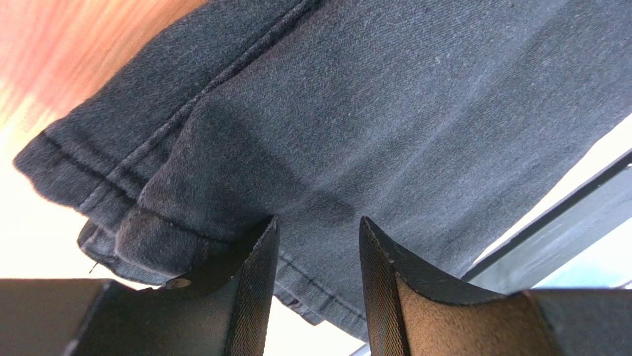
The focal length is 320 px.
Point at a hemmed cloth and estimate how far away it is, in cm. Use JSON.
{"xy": [371, 111], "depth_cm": 12.6}
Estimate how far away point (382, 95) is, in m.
0.124
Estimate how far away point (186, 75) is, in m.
0.106
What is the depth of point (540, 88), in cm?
16.0
